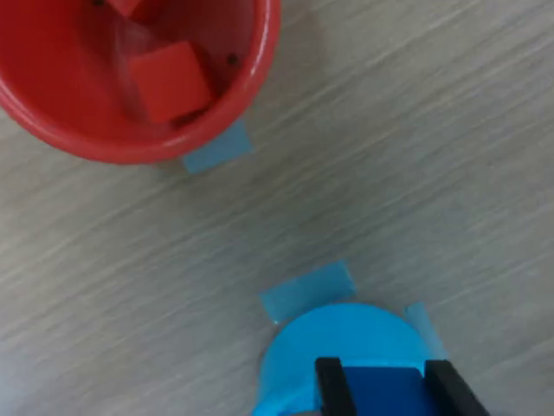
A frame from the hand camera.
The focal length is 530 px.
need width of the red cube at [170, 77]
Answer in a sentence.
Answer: To grasp the red cube at [170, 77], the gripper must open about 25mm.
